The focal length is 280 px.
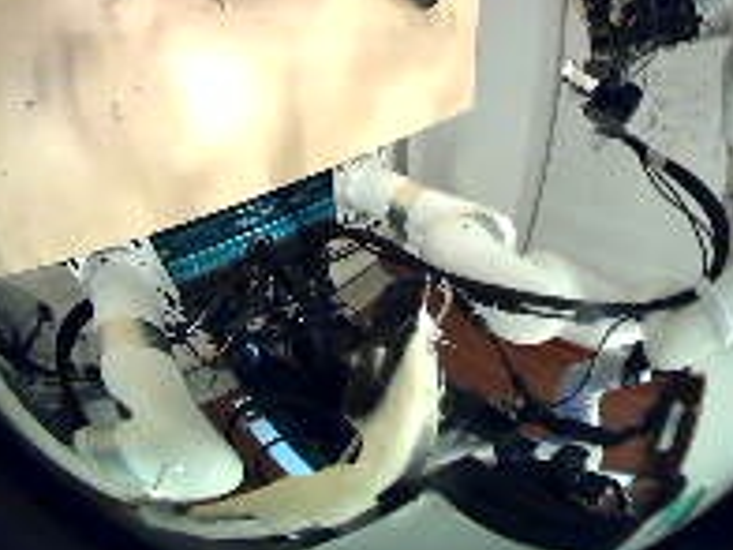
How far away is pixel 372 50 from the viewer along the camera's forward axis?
35.1cm

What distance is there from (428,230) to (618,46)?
35.1 centimetres

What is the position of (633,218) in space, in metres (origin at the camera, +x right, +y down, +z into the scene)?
(1.036, -0.057, 0.886)

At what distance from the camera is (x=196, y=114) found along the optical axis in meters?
0.271

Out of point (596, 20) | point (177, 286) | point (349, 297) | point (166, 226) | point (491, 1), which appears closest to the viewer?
point (596, 20)

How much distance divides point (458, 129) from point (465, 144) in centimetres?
8.1

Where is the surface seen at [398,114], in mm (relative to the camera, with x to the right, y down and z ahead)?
(58, -294, 479)

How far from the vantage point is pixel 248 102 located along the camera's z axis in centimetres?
29.9

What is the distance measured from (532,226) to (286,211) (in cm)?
115.9

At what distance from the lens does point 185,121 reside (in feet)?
0.886

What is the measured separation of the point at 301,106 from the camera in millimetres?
345

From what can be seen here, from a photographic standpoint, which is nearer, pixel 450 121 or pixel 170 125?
pixel 170 125

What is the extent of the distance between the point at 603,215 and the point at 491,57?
0.826 m

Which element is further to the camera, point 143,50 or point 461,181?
point 461,181

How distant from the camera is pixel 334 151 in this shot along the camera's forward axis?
43.4 cm

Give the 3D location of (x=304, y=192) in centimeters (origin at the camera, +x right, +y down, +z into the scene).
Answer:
(-11.1, -13.8, 50.4)

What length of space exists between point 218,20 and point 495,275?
42.3 centimetres

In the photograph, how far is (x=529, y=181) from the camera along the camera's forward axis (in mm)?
1103

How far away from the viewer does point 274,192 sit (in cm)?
46.8

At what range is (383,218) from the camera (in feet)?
1.733

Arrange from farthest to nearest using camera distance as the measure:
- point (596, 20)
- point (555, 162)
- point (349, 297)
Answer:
point (349, 297) > point (555, 162) > point (596, 20)

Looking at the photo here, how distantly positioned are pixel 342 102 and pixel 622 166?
3.520 feet

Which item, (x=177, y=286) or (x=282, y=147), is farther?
(x=177, y=286)
